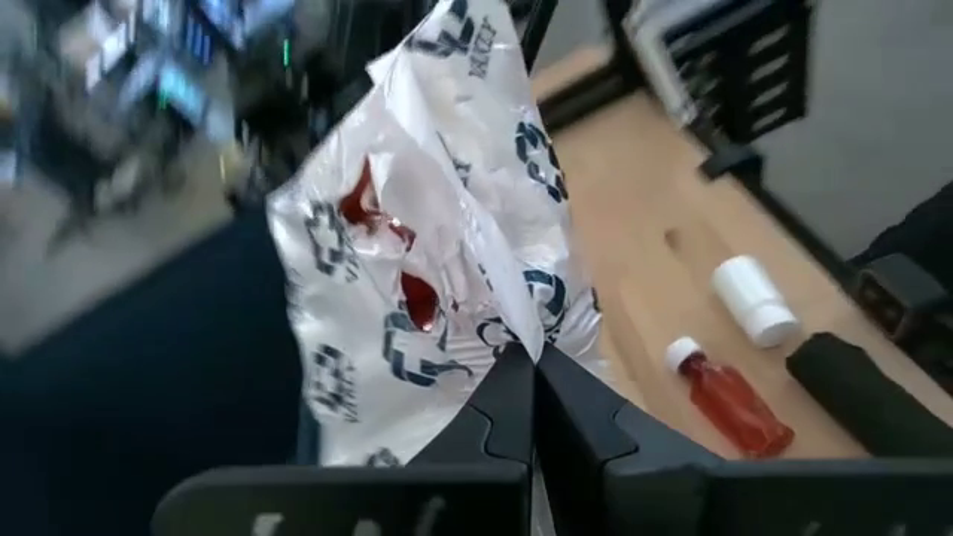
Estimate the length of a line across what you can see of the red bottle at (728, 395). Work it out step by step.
Physical size ≈ 4.1 cm
Edge pixels: (706, 416), (744, 381)
Apparent size = √((744 − 706)² + (416 − 381)²) = 52 px
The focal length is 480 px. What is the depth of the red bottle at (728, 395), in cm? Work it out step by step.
Distance = focal length × physical size / apparent size = 480 × 4.1 / 52 = 37.8 cm
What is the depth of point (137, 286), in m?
0.40
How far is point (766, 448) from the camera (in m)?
0.34
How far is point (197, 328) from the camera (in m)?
0.42
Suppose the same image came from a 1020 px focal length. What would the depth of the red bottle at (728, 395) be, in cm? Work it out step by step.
Distance = focal length × physical size / apparent size = 1020 × 4.1 / 52 = 80.4 cm
